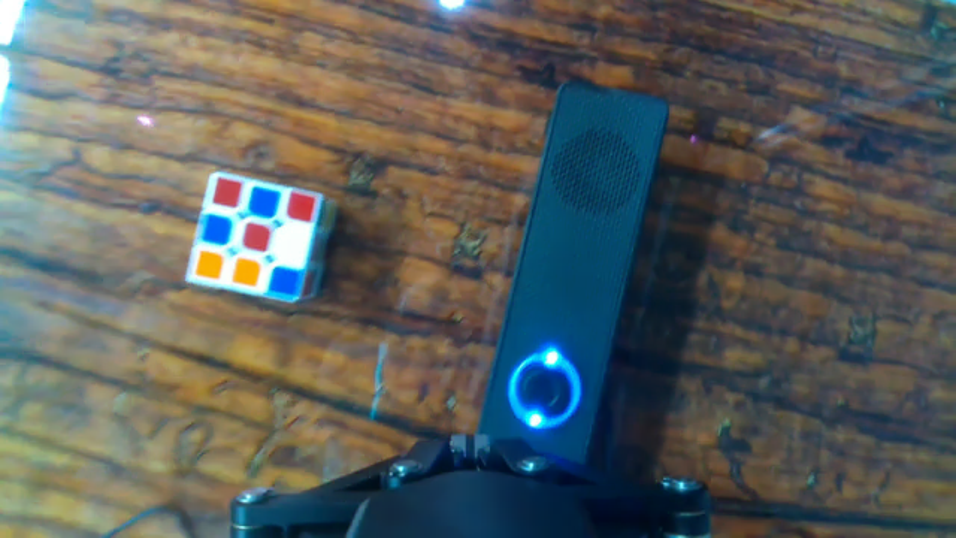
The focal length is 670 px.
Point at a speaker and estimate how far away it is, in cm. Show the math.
Location: (608, 121)
Endpoints: (520, 257), (627, 282)
Span in the image = sqrt((627 - 520)^2 + (282 - 257)^2) = 110 px
True span ≈ 5.6 cm
Depth = focal length * true span / span in the image = 670 * 5.6 / 110 = 34.1 cm
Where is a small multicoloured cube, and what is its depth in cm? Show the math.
Location: (266, 221)
Endpoints: (250, 293), (274, 183)
Span in the image = sqrt((274 - 250)^2 + (293 - 183)^2) = 113 px
True span ≈ 5.7 cm
Depth = focal length * true span / span in the image = 670 * 5.7 / 113 = 33.8 cm
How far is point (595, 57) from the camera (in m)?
0.41
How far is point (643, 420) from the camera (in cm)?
41.1
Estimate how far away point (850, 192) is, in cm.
41.8
